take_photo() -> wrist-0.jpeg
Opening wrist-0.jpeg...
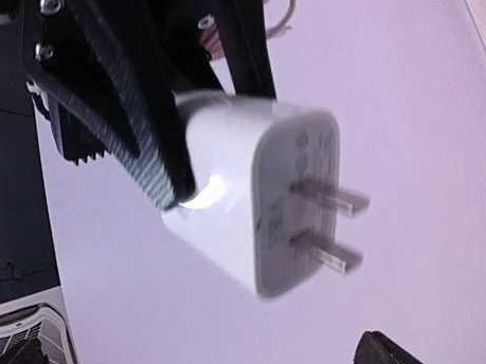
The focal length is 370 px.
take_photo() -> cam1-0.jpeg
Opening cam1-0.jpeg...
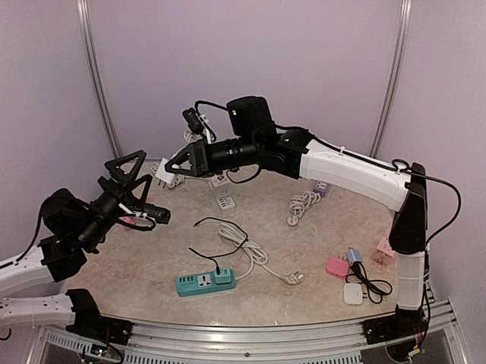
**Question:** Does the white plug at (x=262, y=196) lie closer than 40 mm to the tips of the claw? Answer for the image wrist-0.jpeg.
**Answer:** no

